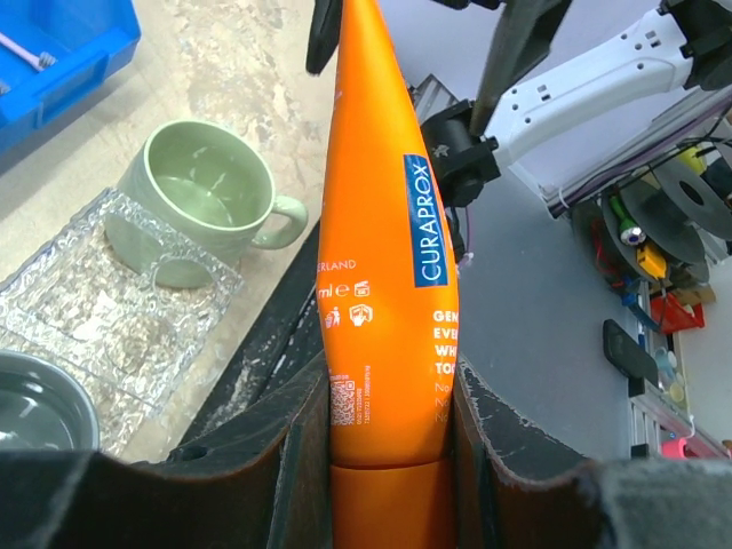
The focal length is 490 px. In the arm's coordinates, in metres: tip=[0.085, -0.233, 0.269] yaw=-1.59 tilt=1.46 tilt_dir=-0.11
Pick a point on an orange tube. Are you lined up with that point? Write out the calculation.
Orange tube: pixel (387, 271)
Where the gripper would land if lowered vertically: (159, 487)
Error right in the image ≈ -0.028 m (as if seen from straight overhead; perspective puts the point's pixel right of the landing spot)
Error up in the image ≈ 0.001 m
Image right, in the arm's axes = (cos(yaw), sin(yaw)) = (cos(-1.59), sin(-1.59)) = (-0.019, -1.000)
Image up, in the arm's axes = (-sin(yaw), cos(yaw)) = (1.000, -0.019)
Move = error right × image right + error up × image up = -0.028 × (-0.019, -1.000) + 0.001 × (1.000, -0.019) = (0.002, 0.028) m
Target = tip + move = (0.085, -0.233) + (0.002, 0.028) = (0.087, -0.205) m
Distance to move = √(0.002² + 0.028²) = 0.028 m
Lined up (within 0.02 m)? 0.028 ≥ 0.02, so no
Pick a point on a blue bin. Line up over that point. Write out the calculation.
Blue bin: pixel (84, 31)
Where the gripper would land if lowered vertically: (159, 487)
Error right in the image ≈ -0.155 m
Error up in the image ≈ 0.317 m
Image right, in the arm's axes = (cos(yaw), sin(yaw)) = (cos(-1.59), sin(-1.59)) = (-0.019, -1.000)
Image up, in the arm's axes = (-sin(yaw), cos(yaw)) = (1.000, -0.019)
Move = error right × image right + error up × image up = -0.155 × (-0.019, -1.000) + 0.317 × (1.000, -0.019) = (0.320, 0.149) m
Target = tip + move = (0.085, -0.233) + (0.320, 0.149) = (0.405, -0.084) m
Distance to move = √(0.320² + 0.149²) = 0.353 m
Lined up before the move (within 0.02 m)? 0.353 ≥ 0.02, so no
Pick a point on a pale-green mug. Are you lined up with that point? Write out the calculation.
Pale-green mug: pixel (199, 182)
Where the gripper would land if lowered vertically: (159, 487)
Error right in the image ≈ -0.040 m (as if seen from straight overhead; perspective puts the point's pixel right of the landing spot)
Error up in the image ≈ 0.217 m
Image right, in the arm's axes = (cos(yaw), sin(yaw)) = (cos(-1.59), sin(-1.59)) = (-0.019, -1.000)
Image up, in the arm's axes = (-sin(yaw), cos(yaw)) = (1.000, -0.019)
Move = error right × image right + error up × image up = -0.040 × (-0.019, -1.000) + 0.217 × (1.000, -0.019) = (0.218, 0.036) m
Target = tip + move = (0.085, -0.233) + (0.218, 0.036) = (0.303, -0.197) m
Distance to move = √(0.218² + 0.036²) = 0.221 m
Lined up (within 0.02 m)? 0.221 ≥ 0.02, so no
